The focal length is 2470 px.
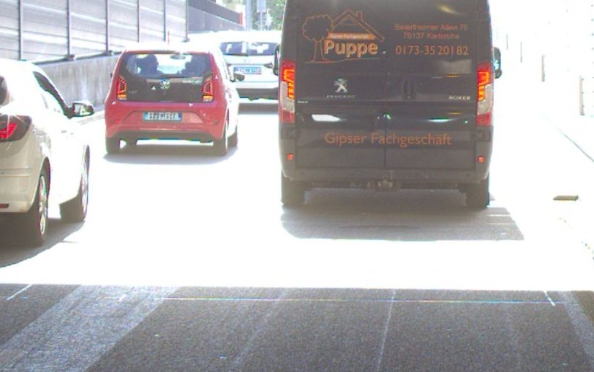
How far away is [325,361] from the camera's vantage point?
40.6ft

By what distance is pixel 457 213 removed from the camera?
76.0ft

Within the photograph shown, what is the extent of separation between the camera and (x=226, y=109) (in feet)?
105

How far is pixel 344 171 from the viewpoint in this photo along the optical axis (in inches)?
888

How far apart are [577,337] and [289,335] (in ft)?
5.20

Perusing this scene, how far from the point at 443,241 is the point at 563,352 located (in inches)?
283

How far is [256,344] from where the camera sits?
513 inches

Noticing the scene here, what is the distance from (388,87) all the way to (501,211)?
5.85ft

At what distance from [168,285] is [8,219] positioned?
99.0 inches

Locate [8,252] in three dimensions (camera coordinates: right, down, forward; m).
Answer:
(-2.14, 0.49, 18.44)

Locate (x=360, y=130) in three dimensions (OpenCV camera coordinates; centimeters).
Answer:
(57, -50, 2242)

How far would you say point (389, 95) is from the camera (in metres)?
22.5

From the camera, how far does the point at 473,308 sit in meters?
15.2

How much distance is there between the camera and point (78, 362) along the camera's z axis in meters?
12.1

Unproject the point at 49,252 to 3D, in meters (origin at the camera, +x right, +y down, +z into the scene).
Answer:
(-1.83, 0.49, 18.40)

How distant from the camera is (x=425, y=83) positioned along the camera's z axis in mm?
22497
